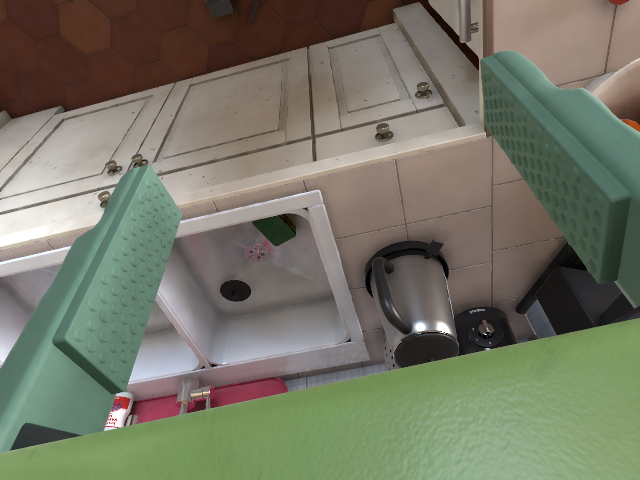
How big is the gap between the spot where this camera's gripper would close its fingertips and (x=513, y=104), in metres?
0.059

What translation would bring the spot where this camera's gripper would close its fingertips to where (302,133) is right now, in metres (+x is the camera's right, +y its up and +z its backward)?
(-0.037, 0.207, -0.858)

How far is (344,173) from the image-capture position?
816mm

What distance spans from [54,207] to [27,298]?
0.350 m

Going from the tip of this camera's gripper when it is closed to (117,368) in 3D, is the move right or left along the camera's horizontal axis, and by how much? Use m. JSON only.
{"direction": "left", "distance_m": 0.045}

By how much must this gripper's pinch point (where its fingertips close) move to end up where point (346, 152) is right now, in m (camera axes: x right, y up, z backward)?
(0.054, 0.144, -0.750)

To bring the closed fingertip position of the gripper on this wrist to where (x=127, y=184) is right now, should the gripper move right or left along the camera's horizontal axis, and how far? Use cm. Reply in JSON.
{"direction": "left", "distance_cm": 5.7}

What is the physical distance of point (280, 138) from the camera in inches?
39.72

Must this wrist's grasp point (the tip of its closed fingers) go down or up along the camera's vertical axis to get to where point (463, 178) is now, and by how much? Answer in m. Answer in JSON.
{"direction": "up", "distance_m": 0.084}

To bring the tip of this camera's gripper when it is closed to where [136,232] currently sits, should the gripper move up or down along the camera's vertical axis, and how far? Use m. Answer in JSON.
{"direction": "down", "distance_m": 0.028}

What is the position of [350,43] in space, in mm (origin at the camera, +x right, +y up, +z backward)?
(95, 610, -1395)

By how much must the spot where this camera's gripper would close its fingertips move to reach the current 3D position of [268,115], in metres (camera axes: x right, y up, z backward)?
(-0.128, 0.282, -0.983)

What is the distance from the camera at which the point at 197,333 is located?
1122 mm

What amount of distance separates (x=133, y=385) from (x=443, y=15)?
51.33 inches

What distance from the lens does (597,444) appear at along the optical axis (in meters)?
0.038

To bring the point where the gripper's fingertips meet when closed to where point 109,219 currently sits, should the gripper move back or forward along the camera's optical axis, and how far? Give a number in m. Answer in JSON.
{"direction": "back", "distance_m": 0.019}

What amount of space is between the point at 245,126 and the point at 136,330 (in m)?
1.050

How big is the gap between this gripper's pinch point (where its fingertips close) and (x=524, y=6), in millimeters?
660

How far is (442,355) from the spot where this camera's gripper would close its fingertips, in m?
0.743

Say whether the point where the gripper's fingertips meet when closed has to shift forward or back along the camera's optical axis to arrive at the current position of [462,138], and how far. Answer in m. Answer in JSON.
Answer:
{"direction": "forward", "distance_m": 0.637}
